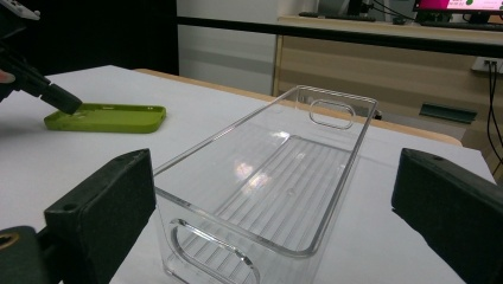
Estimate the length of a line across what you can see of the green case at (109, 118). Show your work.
Physical size ≈ 15.7 cm
Edge pixels: (48, 116), (163, 120)
Size in pixels = √((163 − 48)² + (120 − 116)²) = 115 px
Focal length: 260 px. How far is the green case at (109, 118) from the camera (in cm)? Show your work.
Depth = focal length × physical size / size in pixels = 260 × 15.7 / 115 = 35.5 cm
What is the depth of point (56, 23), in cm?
116.1
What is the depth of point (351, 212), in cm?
23.5
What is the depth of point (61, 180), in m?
0.252
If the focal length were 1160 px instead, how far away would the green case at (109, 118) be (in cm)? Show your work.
Depth = focal length × physical size / size in pixels = 1160 × 15.7 / 115 = 158.4 cm
